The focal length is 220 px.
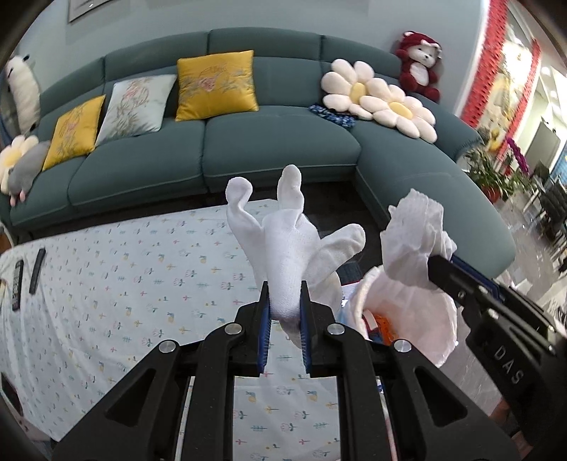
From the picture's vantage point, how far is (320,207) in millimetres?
1170

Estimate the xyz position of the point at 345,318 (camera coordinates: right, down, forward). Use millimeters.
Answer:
(107, 153, 349)

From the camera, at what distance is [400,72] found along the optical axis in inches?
46.81

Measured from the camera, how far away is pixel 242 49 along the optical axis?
3.088 ft

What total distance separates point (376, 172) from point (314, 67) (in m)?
0.853

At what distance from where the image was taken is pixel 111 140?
0.777 meters

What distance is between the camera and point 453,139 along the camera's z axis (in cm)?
101.0

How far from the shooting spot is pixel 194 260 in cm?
41.4

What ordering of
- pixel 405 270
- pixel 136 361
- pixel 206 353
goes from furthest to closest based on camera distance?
pixel 136 361, pixel 405 270, pixel 206 353

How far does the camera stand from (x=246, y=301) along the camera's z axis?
371 millimetres

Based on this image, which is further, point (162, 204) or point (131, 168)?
point (162, 204)

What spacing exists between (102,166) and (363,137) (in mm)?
1224

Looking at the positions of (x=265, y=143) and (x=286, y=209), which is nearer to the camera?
(x=286, y=209)

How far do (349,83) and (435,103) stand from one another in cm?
73.1

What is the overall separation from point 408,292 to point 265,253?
46.2 cm

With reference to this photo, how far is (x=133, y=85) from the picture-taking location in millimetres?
760

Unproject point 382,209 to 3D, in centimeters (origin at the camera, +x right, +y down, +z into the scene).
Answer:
(38.0, -8.2, 78.0)
